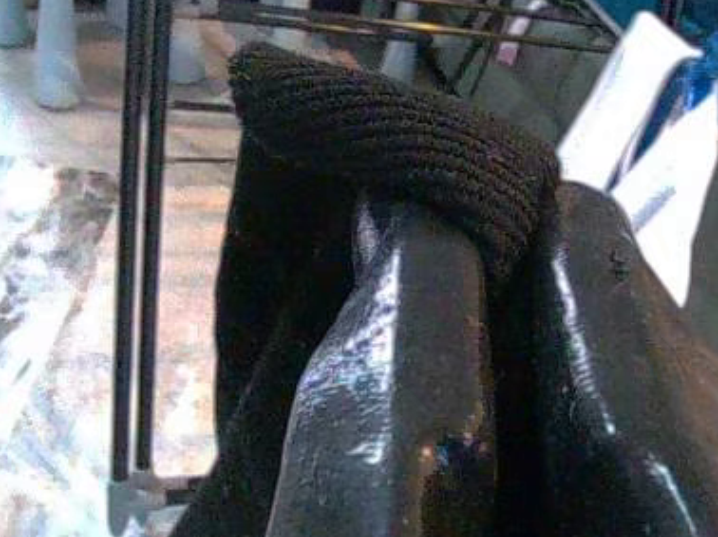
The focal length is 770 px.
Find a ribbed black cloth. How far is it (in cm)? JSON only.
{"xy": [367, 131], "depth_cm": 7.6}
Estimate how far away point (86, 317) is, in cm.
104.5
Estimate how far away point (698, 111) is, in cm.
23.7
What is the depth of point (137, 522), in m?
0.840
